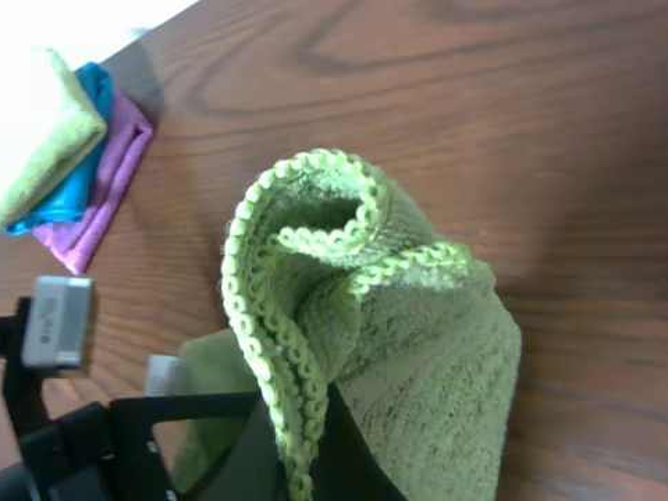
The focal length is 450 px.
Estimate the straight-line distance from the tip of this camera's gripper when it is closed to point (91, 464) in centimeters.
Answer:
11.0

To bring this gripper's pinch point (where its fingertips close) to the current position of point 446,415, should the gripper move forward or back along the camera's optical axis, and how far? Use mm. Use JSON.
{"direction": "forward", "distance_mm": 30}

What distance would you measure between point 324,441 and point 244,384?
16.3 cm

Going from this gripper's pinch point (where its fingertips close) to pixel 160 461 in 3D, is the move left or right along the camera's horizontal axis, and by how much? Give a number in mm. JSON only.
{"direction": "left", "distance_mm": 65}

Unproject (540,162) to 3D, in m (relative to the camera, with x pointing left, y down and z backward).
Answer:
(-0.083, -0.036, -0.189)

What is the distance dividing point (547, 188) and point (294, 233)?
14.1cm

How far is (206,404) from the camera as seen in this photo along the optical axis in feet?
0.676

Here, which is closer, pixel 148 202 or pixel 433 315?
pixel 433 315

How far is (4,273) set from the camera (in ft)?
1.666

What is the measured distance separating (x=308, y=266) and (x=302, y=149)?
0.620 feet

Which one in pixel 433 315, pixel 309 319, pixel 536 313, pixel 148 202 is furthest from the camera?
pixel 148 202

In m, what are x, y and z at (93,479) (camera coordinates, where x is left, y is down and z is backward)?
(0.087, 0.083, -0.156)

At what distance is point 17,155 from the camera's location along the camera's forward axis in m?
0.329

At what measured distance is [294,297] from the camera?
9.3cm

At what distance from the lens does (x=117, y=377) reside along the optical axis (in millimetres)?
326

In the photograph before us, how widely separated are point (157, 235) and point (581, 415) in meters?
0.289

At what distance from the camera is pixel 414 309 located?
0.112 m

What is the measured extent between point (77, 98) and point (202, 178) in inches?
5.07

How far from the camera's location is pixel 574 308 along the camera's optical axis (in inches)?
6.75

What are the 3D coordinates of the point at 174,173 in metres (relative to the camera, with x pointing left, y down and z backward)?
(0.124, -0.060, -0.341)

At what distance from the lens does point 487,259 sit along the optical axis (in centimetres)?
19.3

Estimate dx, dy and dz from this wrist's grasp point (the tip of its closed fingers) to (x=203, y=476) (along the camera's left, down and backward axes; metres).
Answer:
(0.053, 0.072, -0.113)

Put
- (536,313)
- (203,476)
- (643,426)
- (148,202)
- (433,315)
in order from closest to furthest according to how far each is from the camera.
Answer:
(433,315)
(643,426)
(536,313)
(203,476)
(148,202)

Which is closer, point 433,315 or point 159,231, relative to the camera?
point 433,315

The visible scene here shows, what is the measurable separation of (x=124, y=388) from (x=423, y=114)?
0.275 m

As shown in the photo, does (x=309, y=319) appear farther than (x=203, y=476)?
No

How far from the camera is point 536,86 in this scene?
0.646 feet
